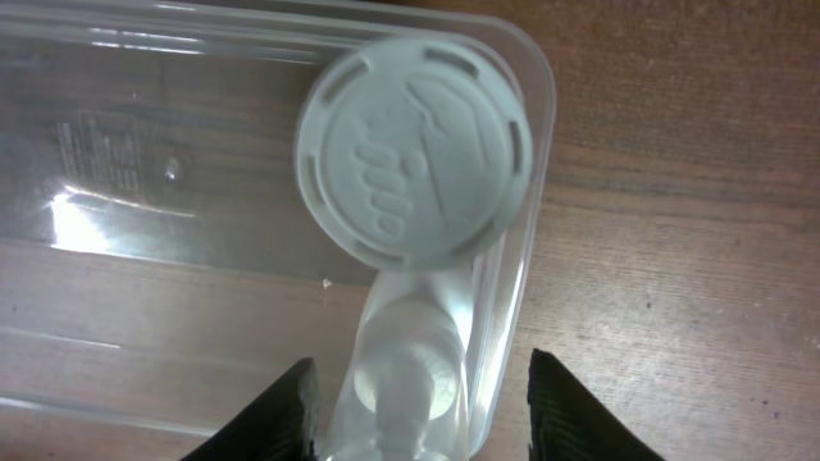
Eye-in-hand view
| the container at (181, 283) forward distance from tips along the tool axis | 0.130 m |
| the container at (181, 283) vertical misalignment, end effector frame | down: 0.056 m |
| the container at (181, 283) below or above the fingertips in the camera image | above |
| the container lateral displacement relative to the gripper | left: 0.130 m |
